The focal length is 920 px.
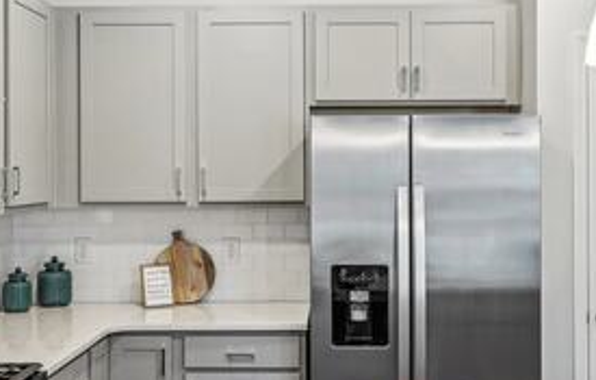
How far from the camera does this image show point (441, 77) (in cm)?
396

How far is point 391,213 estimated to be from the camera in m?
3.44

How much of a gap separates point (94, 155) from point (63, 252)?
580 millimetres

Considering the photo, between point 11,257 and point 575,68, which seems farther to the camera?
point 11,257

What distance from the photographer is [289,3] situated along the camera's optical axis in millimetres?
4259

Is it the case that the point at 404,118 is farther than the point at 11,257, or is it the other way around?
the point at 11,257

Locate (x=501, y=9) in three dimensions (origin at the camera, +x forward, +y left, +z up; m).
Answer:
(3.91, -0.88, 0.78)

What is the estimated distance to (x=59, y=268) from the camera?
4229 mm

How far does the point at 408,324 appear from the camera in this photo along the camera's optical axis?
11.2ft

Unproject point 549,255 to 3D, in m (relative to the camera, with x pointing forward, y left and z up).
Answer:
(3.61, -1.00, -0.26)

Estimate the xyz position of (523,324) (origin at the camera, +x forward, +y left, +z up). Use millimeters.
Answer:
(3441, -848, -504)

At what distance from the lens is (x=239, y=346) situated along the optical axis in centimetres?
367

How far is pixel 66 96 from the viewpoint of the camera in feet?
13.2

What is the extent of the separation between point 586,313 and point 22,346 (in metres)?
2.12

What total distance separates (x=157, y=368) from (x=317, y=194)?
97 centimetres

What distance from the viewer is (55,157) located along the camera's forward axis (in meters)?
4.03

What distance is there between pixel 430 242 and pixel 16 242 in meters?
2.04

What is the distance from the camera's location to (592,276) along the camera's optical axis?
3586 millimetres

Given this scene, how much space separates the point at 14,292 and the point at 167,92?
1100mm

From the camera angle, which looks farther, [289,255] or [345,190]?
[289,255]

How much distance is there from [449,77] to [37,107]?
5.73 ft
